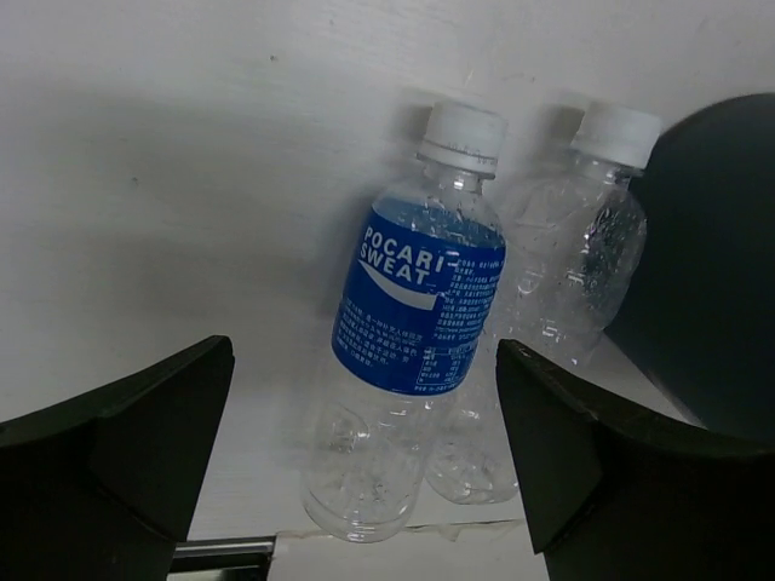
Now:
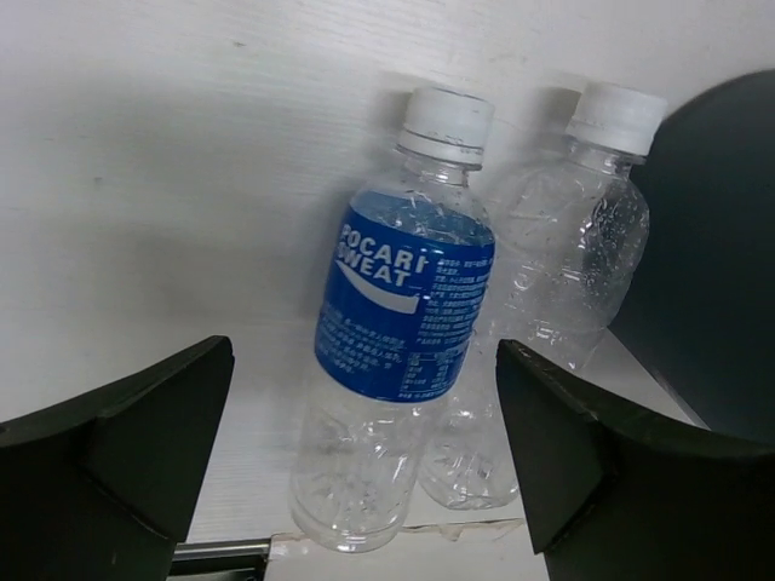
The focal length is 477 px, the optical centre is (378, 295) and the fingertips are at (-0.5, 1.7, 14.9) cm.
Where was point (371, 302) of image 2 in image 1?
[391, 299]
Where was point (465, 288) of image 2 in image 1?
[479, 288]
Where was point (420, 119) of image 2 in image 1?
[441, 131]
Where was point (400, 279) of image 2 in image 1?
[420, 277]
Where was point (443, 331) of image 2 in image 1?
[458, 327]
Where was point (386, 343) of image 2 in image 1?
[405, 337]
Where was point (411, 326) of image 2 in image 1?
[428, 322]
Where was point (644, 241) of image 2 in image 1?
[642, 248]
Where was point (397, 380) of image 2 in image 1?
[414, 373]
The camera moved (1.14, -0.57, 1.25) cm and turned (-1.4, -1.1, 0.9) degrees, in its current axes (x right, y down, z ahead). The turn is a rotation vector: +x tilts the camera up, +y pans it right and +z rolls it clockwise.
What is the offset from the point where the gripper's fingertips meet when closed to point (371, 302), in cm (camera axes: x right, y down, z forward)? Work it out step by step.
Same point in image 1: (391, 299)
Lens distortion: small
Corrected for the turn = (391, 299) rotated by (1.4, 1.1, -0.9) degrees = (400, 287)
Parallax in x = 400 - 371 = 29 px
Pixels from centre = 400 - 378 = 22 px
Depth = (focal length · move right - pixels from centre · move ahead) / parallax = (477 · 1.14 - 22 · 1.25) / 29 = (543.78 - 27.5) / 29 = 516.28 / 29 = 17.8 cm
Right of the camera = (x - centre x) · depth / focal length = (371 - 378) · 17.8 / 477 = -0.3 cm
Down from the camera = (y - centre y) · depth / focal length = (302 - 295) · 17.8 / 477 = 0.3 cm
Offset = (right, down, depth) - fingertips = (-0.3, 0.3, 17.8) - (-0.5, 1.7, 14.9) = (0.2, -1.4, 2.9) cm
If I closed now, would that point be between the fingertips? no
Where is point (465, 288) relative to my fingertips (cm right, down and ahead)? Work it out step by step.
Same point in image 1: (479, 288)
Lens distortion: small
Corrected for the turn = (479, 288) rotated by (1.4, 1.1, -0.9) degrees = (488, 275)
Parallax in x = 488 - 465 = 23 px
Pixels from centre = 488 - 378 = 110 px
Depth = (focal length · move right - pixels from centre · move ahead) / parallax = (477 · 1.14 - 110 · 1.25) / 23 = (543.78 - 137.5) / 23 = 406.28 / 23 = 17.7 cm
Right of the camera = (x - centre x) · depth / focal length = (465 - 378) · 17.7 / 477 = 3.2 cm
Down from the camera = (y - centre y) · depth / focal length = (288 - 295) · 17.7 / 477 = -0.3 cm
Offset = (right, down, depth) - fingertips = (3.2, -0.3, 17.7) - (-0.5, 1.7, 14.9) = (3.7, -2.0, 2.8) cm
If I closed now, would that point be between the fingertips? no
